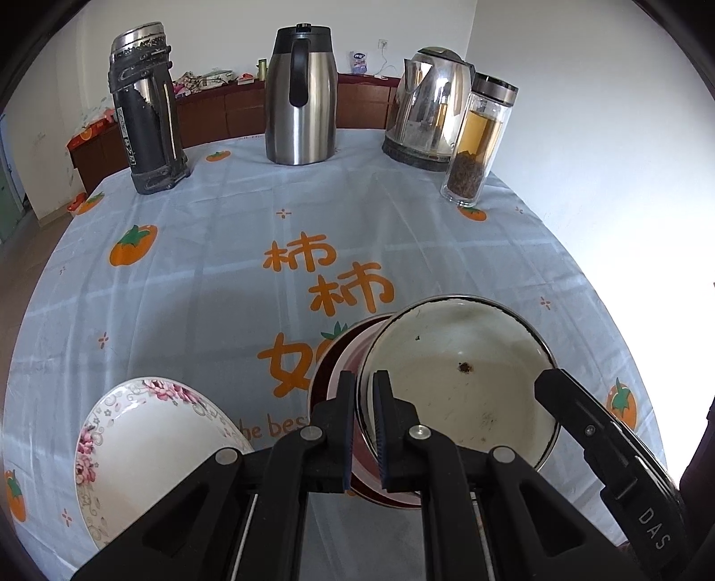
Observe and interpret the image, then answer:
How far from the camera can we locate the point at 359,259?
29.9 cm

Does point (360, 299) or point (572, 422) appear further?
point (360, 299)

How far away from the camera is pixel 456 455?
0.216 ft

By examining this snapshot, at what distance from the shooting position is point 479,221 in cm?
38.0

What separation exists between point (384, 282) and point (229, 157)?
16.91 inches

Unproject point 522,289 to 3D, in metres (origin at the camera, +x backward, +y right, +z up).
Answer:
(-0.305, 0.205, 0.024)

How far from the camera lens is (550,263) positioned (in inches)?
13.69

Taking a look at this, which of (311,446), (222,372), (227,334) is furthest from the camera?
(227,334)

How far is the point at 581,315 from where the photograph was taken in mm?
293

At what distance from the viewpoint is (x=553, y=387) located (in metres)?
0.100

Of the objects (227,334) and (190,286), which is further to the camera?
(190,286)

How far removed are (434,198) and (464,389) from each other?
34.5cm

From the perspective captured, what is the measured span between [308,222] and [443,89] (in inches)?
13.76

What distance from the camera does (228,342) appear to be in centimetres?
22.6

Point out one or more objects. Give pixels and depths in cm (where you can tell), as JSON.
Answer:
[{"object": "persimmon-print tablecloth", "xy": [201, 277], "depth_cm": 26.4}, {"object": "red-rimmed bowl", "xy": [333, 380]}, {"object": "white enamel bowl", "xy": [460, 385], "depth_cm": 14.3}, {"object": "floral plate", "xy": [148, 443], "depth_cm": 14.8}]

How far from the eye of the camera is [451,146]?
439 mm

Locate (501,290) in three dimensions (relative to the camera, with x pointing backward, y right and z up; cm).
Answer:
(-29.8, 16.9, 2.1)

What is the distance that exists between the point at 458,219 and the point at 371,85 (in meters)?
1.881
